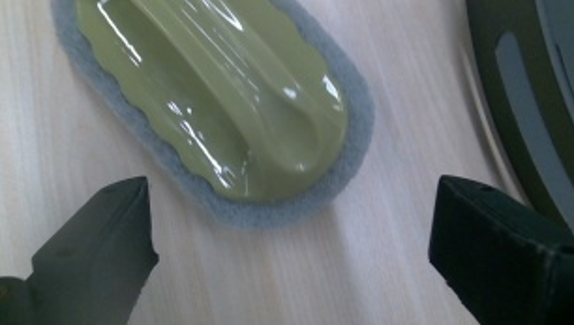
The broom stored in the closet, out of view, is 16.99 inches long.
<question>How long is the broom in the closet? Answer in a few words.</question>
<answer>16.99 inches</answer>
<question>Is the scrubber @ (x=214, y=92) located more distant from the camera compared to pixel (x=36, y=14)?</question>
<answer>no</answer>
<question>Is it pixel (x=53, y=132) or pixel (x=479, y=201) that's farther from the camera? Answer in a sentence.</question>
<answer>The farther one is pixel (x=53, y=132).</answer>
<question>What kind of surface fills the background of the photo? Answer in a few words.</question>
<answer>a light wood-grain surface</answer>
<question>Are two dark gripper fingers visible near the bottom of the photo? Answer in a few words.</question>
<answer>Yes, one on each side</answer>
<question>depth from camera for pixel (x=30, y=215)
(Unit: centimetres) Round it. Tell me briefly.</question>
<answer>Around 16 cm.</answer>
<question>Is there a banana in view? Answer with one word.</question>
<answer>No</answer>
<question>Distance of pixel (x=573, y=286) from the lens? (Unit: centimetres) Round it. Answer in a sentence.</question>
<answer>I'd estimate 7 cm.</answer>
